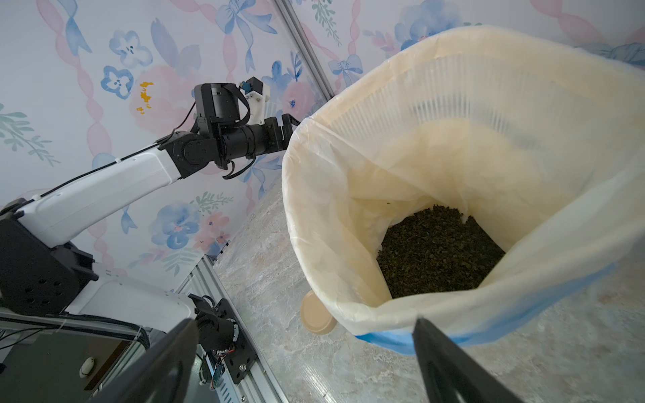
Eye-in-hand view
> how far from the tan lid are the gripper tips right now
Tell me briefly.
About 0.409 m straight-line.
